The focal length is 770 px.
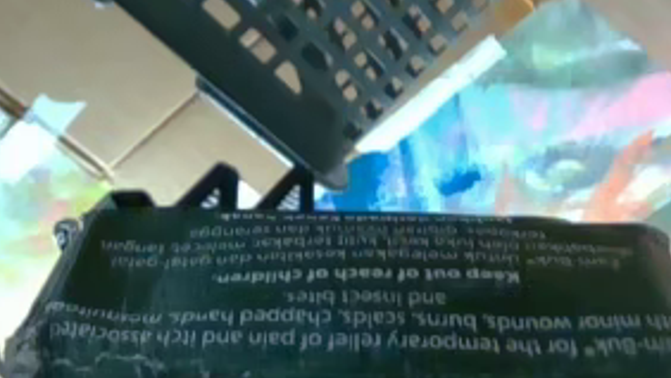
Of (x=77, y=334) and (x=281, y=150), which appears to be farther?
(x=281, y=150)

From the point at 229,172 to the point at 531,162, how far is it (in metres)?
0.820

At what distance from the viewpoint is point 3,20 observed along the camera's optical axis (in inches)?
35.12

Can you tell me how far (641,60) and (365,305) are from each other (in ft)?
3.713

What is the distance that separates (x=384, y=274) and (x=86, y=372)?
0.027 m

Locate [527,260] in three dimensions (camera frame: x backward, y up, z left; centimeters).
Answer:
(-7.4, -0.7, -1.8)

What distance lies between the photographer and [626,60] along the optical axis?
1.097m

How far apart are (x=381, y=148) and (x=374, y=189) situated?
0.075 metres

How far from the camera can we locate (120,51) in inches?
36.79

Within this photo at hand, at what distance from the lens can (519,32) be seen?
105.8 centimetres

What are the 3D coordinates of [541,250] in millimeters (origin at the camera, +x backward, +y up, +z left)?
(-75, -6, -20)

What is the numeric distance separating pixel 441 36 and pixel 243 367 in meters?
0.547

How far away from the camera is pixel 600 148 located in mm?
1175

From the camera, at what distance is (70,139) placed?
995mm

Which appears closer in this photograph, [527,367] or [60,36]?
[527,367]

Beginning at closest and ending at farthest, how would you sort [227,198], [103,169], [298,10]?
[227,198] < [298,10] < [103,169]

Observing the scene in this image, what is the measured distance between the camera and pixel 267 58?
1.777ft

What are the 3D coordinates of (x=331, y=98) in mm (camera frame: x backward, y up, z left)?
(-579, 68, 3)

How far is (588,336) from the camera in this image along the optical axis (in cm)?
6.7

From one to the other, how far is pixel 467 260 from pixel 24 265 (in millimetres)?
1120

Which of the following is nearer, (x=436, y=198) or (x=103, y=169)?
(x=103, y=169)

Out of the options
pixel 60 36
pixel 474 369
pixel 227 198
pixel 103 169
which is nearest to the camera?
pixel 474 369

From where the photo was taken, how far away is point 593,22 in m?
1.058
